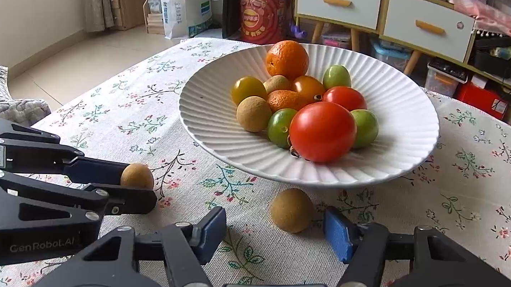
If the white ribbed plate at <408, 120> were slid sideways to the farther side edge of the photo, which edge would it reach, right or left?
Left
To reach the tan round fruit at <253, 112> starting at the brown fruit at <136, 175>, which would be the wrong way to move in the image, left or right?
Left
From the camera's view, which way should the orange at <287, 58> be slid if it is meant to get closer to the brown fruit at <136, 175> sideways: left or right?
Left
